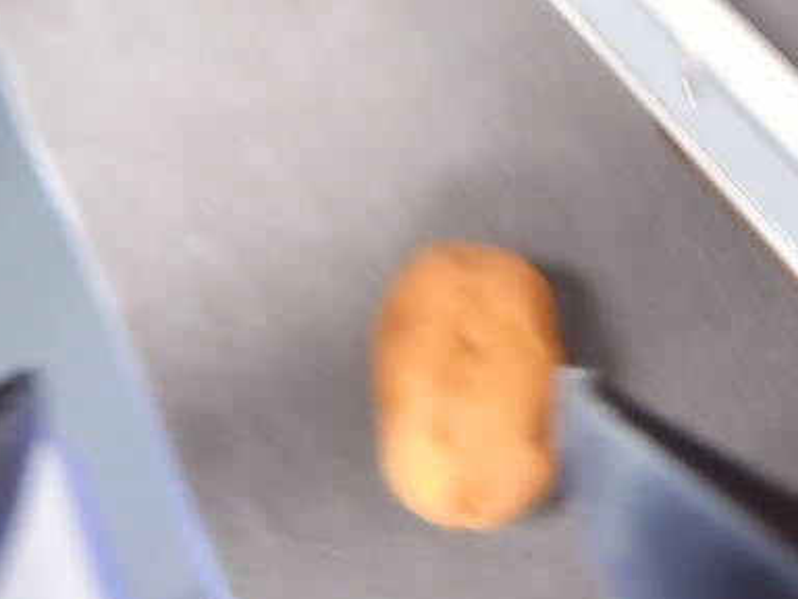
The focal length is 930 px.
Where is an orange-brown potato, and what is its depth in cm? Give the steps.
Location: (468, 383)
Edges: (467, 242), (467, 529)
Span in pixels = 529 − 242 = 287 px
True span ≈ 9.0 cm
Depth = focal length × true span ÷ span in pixels = 930 × 9.0 ÷ 287 = 29.2 cm
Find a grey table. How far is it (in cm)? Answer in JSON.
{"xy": [258, 28], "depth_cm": 42.2}
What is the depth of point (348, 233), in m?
0.37
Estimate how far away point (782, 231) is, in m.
0.28
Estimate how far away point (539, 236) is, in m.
0.35
